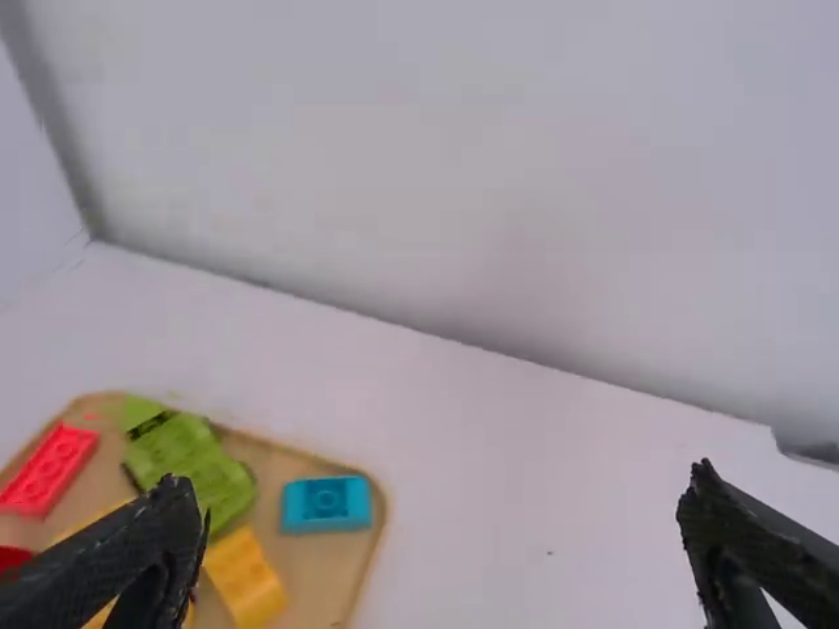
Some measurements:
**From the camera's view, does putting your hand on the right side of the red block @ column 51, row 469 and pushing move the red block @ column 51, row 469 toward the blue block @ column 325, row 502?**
no

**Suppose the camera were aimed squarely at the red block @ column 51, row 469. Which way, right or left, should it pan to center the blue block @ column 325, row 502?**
right

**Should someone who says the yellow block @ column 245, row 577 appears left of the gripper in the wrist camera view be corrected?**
no

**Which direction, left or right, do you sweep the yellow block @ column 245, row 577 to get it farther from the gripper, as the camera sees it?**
left

